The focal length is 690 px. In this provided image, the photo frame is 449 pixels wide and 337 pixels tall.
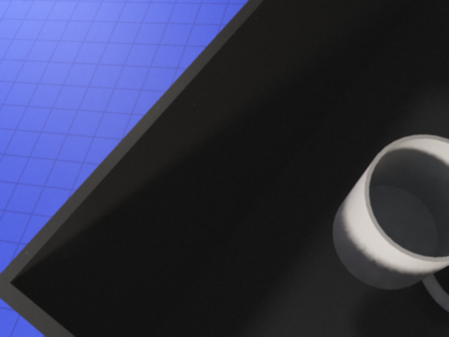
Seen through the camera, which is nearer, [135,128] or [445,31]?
[135,128]

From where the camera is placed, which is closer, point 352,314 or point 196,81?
point 196,81

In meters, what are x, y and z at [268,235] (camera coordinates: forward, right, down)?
(0.695, 0.044, 0.067)

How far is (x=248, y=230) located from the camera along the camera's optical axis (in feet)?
2.307

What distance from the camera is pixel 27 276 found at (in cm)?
48.5

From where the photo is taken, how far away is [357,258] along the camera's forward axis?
0.516m

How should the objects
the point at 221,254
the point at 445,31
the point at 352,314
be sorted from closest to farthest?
the point at 352,314 → the point at 221,254 → the point at 445,31

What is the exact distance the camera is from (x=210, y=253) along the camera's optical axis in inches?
26.95

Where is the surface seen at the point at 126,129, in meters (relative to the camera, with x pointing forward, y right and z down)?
(0.818, -0.116, -0.046)

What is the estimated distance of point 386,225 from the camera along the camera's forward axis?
563 millimetres

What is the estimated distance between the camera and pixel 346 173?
712 millimetres

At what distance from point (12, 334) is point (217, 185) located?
26.8 cm

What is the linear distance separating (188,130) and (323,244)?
0.199 metres

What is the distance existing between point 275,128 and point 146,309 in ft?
0.694

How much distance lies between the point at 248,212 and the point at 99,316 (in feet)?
0.658

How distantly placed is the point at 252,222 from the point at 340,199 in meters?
0.092

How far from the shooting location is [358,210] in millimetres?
476

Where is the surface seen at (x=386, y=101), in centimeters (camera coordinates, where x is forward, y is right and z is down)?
(75.0, 17.5, -7.3)

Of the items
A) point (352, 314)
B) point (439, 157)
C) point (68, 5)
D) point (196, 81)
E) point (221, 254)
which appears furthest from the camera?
point (68, 5)

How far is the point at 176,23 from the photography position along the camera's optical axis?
897 millimetres

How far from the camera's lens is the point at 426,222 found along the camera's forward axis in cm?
56.4

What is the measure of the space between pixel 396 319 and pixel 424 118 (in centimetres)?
22.4

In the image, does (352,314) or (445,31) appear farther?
(445,31)
